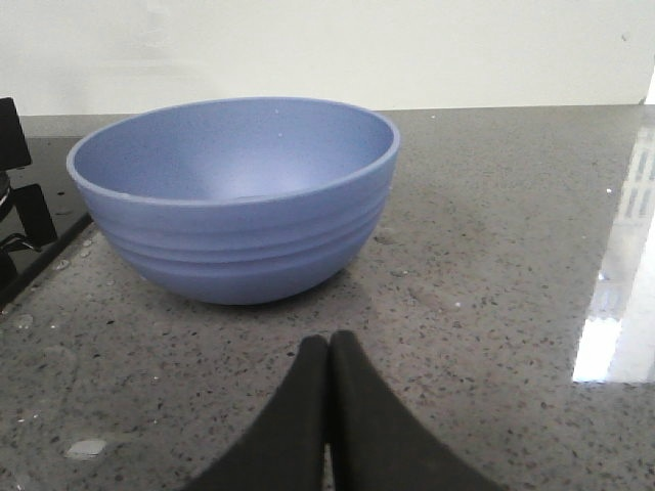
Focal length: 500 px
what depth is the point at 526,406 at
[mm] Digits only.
185
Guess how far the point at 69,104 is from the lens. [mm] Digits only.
567
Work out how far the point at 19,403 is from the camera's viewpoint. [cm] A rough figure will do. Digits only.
19
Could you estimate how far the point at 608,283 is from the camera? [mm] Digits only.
250
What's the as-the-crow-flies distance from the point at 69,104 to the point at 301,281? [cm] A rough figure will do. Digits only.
48
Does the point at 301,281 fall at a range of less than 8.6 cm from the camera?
No.
